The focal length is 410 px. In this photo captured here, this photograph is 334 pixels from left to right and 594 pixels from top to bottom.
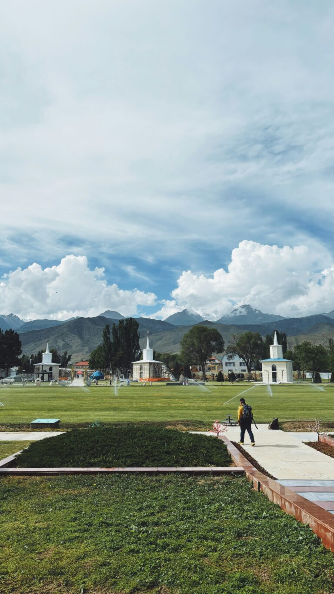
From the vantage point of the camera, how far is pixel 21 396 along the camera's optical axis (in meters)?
37.7

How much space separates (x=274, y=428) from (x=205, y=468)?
841cm

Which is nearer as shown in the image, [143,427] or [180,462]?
[180,462]

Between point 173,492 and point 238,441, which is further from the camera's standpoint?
point 238,441

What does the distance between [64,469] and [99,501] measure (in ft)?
8.50

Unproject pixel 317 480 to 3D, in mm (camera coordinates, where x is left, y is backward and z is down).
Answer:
(-3485, -9391, 4245)

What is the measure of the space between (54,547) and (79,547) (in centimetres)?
36

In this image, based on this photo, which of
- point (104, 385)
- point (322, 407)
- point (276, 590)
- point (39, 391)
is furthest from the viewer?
point (104, 385)

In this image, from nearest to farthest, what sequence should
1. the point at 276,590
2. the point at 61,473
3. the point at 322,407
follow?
1. the point at 276,590
2. the point at 61,473
3. the point at 322,407

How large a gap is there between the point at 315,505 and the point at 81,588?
4.06 m

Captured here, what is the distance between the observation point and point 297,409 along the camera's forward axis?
25.5 metres

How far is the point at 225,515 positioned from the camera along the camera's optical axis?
681 cm

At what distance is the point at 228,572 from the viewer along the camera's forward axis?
16.1 feet

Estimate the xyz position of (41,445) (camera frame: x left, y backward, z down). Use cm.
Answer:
(364, -1182, 433)

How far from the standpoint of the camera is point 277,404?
29.4 metres

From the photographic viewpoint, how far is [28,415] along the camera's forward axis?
2195cm

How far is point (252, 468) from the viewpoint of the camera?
970 centimetres

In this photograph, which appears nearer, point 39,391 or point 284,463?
point 284,463

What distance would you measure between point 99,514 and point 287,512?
3.20m

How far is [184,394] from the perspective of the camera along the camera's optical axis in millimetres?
40906

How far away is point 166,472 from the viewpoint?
982 centimetres

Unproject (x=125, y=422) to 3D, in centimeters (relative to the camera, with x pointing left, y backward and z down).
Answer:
(194, -1875, 578)

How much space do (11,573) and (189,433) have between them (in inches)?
384
